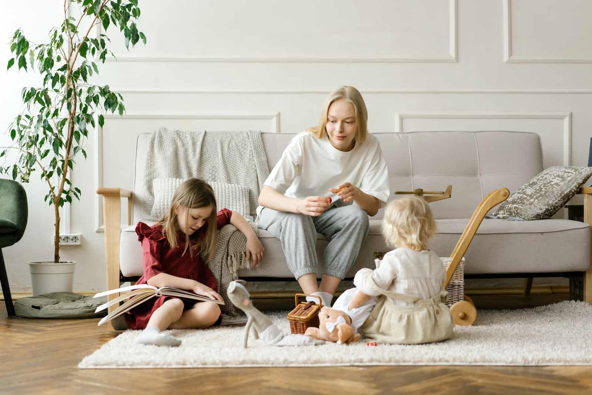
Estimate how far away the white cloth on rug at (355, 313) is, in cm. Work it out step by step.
Edge pixels: (376, 297), (354, 329)
True size ≈ 12.1 cm
Size in pixels = √((376 − 354)² + (329 − 297)²) = 39 px
Focal length ≈ 590 px
Distance = focal length × true size ÷ size in pixels = 590 × 12.1 ÷ 39 = 183.1 cm
